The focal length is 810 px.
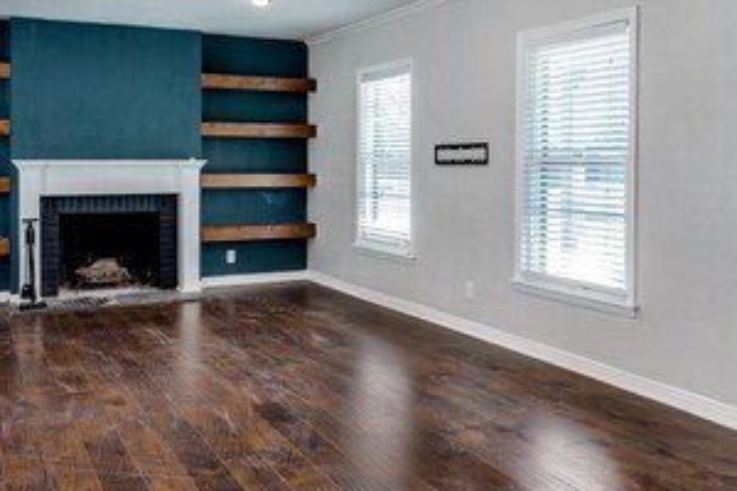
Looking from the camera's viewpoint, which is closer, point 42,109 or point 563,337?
point 563,337

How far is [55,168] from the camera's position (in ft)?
22.5

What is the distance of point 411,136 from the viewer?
6.56m

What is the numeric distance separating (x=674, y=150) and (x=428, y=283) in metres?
2.57

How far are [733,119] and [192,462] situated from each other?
2954 mm

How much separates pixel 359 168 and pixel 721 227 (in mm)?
3848

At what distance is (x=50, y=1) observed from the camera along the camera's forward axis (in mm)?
6109

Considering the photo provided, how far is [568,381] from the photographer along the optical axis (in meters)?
4.76

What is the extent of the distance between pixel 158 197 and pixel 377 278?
215 cm

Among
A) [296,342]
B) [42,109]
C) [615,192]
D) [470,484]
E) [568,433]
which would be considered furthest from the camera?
[42,109]

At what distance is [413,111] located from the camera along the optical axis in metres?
6.50

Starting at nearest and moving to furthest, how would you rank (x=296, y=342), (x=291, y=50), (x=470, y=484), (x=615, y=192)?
1. (x=470, y=484)
2. (x=615, y=192)
3. (x=296, y=342)
4. (x=291, y=50)

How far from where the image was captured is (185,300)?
7.20 meters

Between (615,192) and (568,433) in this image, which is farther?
(615,192)

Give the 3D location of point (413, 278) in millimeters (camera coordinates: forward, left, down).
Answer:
(6614, -356, 249)

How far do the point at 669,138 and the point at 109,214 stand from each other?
5.05m

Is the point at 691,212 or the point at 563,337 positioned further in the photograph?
the point at 563,337

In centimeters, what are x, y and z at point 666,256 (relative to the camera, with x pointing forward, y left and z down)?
(433, -155, 4)

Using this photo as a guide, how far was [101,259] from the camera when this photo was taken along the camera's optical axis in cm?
755

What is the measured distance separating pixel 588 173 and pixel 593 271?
0.58 m

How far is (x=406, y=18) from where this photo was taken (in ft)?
21.3

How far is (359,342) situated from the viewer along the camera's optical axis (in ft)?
18.6

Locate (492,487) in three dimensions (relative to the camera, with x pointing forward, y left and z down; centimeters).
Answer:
(326, -47, 92)
